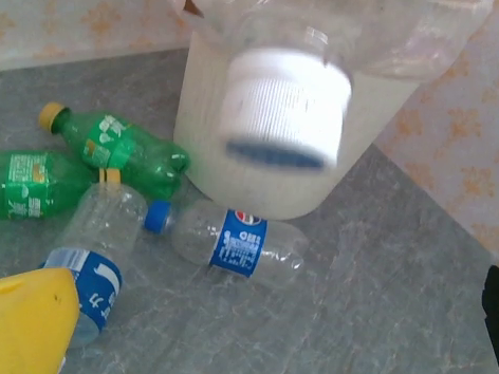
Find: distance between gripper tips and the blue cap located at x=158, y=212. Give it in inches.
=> 12.7
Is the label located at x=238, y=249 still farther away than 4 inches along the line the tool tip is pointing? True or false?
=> true
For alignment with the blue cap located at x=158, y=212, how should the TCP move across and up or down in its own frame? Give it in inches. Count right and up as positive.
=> [-4.5, -6.6]
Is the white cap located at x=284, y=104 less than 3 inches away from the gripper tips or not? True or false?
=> true
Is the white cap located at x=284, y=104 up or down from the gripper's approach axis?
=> up
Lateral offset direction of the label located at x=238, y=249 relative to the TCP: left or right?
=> left
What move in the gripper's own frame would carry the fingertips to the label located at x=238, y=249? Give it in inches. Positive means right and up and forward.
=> [-1.4, -7.5, 9.0]
